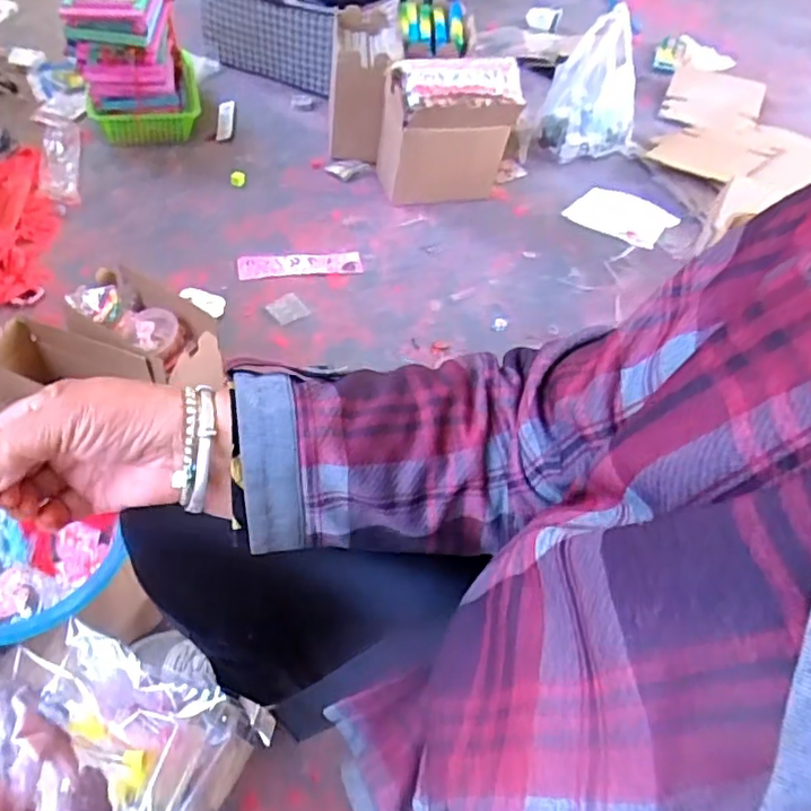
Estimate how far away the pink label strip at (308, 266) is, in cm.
127.1
